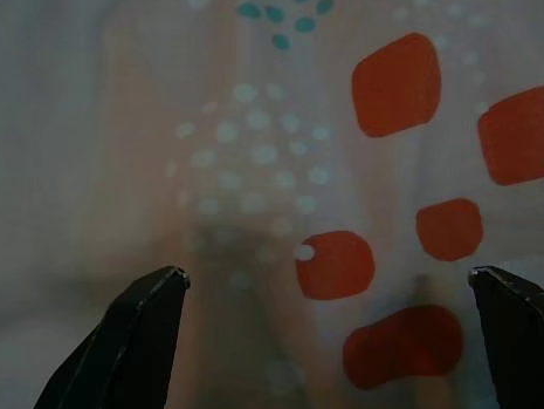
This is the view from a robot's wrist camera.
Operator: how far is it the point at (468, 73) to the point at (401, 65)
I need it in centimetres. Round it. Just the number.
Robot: 2
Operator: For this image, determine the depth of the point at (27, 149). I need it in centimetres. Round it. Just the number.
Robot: 15
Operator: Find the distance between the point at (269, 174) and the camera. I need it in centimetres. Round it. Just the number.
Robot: 14
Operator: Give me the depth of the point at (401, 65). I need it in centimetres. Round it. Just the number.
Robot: 15
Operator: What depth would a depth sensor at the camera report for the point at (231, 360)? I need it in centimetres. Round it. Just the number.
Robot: 14
